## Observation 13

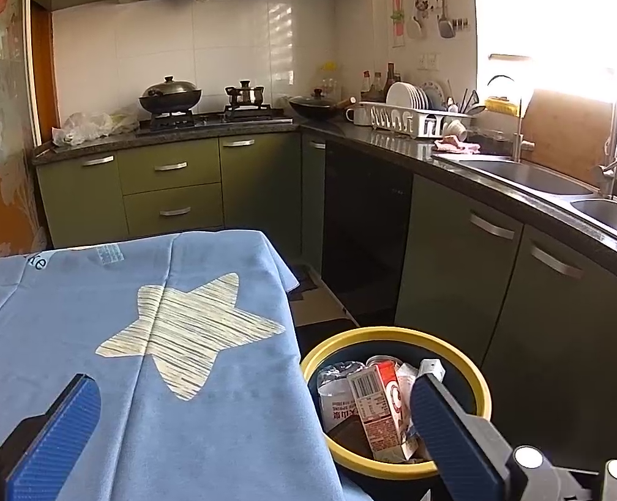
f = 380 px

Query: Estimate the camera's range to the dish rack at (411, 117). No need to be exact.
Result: 1.32 meters.
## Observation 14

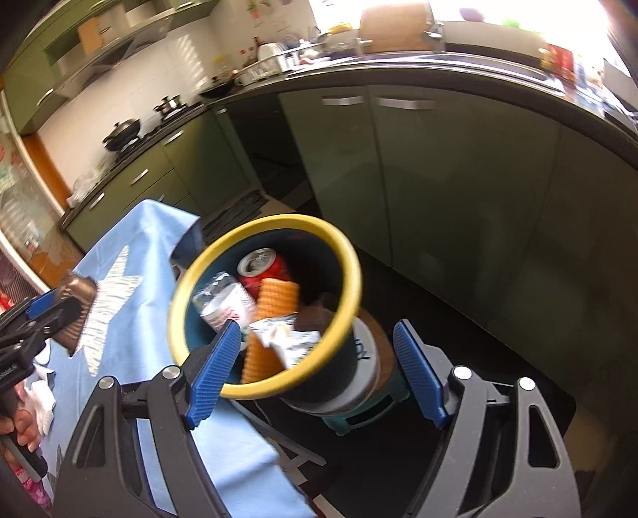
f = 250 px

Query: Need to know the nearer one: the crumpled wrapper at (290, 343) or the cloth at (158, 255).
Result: The crumpled wrapper.
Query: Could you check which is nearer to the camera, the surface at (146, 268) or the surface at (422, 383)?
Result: The surface at (422, 383).
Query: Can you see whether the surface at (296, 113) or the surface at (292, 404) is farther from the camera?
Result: The surface at (296, 113).
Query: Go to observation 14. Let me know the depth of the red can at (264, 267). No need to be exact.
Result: 0.31 meters.
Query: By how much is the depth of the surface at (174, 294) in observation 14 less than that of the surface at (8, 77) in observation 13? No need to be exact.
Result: 0.76 meters.
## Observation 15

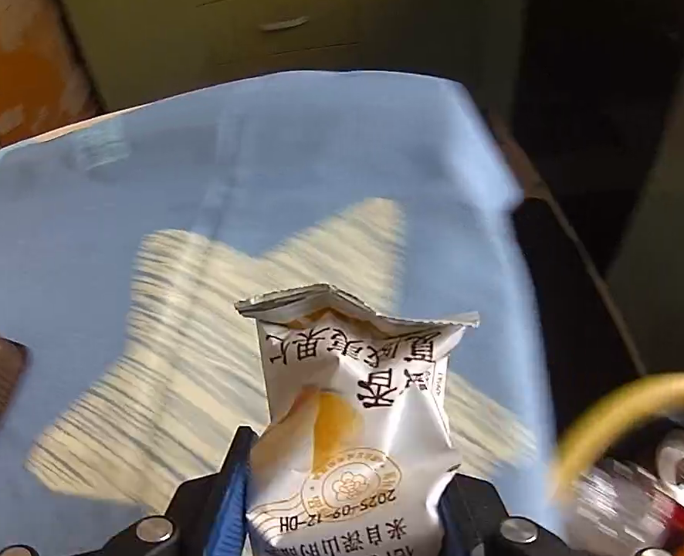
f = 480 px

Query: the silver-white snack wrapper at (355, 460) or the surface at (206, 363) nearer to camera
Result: The silver-white snack wrapper at (355, 460).
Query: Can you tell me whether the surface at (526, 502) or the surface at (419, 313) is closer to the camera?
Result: The surface at (526, 502).
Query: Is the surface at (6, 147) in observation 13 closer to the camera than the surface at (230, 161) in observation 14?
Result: Yes.
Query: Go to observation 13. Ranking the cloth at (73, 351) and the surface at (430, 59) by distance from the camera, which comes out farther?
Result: The surface at (430, 59).
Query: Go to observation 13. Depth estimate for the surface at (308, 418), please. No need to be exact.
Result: 0.30 meters.
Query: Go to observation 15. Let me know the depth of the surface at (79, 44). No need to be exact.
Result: 1.19 meters.
